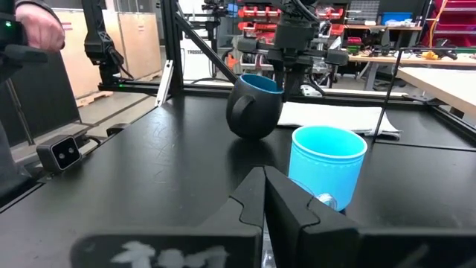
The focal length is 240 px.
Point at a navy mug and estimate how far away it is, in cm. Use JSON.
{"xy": [255, 100], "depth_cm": 40.8}
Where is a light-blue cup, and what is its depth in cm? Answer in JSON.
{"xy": [328, 148], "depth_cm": 32.9}
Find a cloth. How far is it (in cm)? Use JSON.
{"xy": [355, 119], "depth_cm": 56.7}
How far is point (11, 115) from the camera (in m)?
2.059
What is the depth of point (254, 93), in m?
0.407
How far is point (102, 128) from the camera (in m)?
2.614
